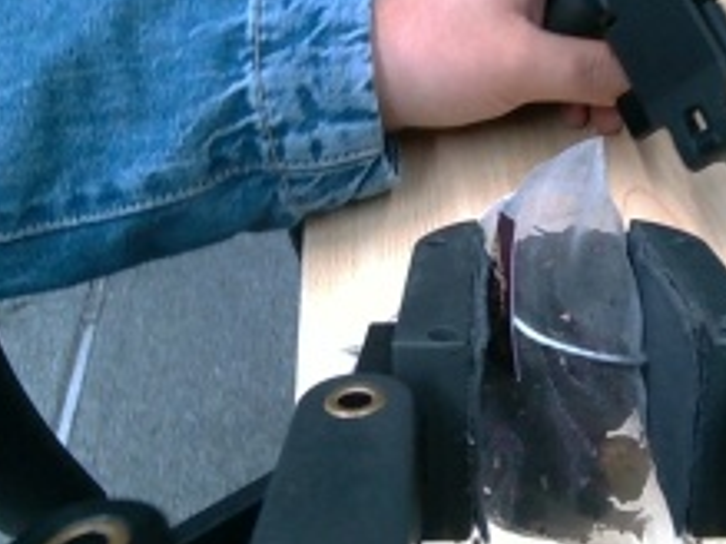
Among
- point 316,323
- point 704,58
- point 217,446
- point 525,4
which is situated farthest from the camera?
point 217,446

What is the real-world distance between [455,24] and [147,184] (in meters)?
0.110

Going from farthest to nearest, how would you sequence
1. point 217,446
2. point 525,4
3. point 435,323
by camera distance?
point 217,446
point 525,4
point 435,323

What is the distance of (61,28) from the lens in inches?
9.17

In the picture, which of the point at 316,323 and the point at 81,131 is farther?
the point at 316,323

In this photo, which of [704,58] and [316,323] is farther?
[316,323]

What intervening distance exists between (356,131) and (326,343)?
0.073 metres

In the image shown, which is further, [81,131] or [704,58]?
[81,131]

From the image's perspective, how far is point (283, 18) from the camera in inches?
9.24

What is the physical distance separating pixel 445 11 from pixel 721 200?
118mm

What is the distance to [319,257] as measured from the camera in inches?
10.90

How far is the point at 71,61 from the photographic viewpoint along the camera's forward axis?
0.757 feet

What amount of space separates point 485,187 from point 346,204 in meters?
0.055

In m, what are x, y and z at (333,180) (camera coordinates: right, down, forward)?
(-0.009, -0.032, 0.254)

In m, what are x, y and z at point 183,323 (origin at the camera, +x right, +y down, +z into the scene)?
(-0.294, 0.085, 1.302)

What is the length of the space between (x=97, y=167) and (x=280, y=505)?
19.9 centimetres

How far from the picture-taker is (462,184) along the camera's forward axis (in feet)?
0.912

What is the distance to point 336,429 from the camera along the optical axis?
0.222 feet

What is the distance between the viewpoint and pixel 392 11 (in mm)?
238

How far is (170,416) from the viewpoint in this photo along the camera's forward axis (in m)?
1.200

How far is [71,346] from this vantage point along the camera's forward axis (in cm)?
134.2

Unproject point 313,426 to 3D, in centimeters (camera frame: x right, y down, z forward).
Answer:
(-0.4, 1.4, 6.8)

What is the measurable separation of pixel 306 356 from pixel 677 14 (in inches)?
6.32
